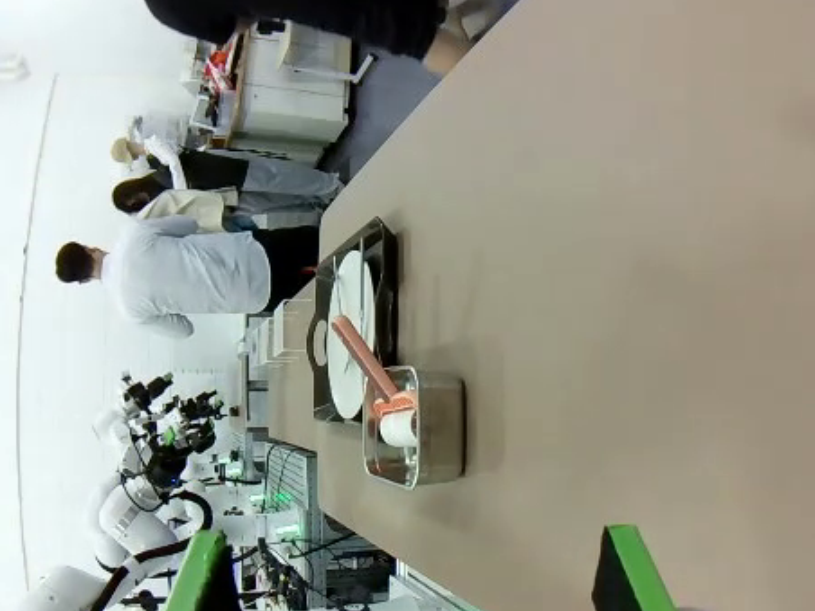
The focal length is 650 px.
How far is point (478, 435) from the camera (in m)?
0.64
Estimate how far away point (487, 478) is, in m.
0.62
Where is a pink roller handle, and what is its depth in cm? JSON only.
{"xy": [341, 323], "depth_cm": 71.4}
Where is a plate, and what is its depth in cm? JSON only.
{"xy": [352, 289], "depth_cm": 98.6}
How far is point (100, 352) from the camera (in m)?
4.41
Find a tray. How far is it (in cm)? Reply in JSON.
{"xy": [374, 238], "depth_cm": 88.3}
